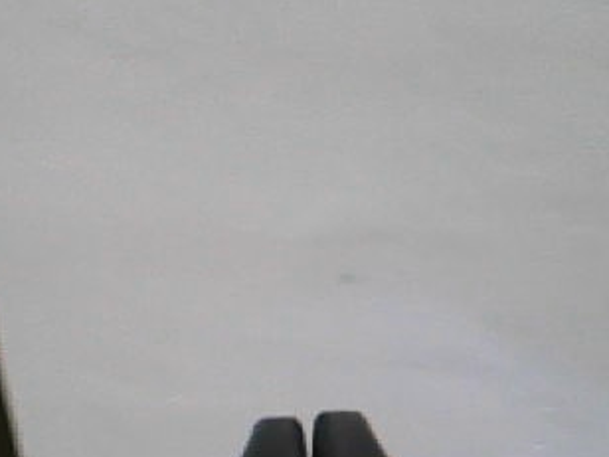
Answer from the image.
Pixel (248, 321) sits 1032 millimetres from the camera.
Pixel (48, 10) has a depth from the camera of 943 millimetres.
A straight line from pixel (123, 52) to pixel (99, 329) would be 324 millimetres long.
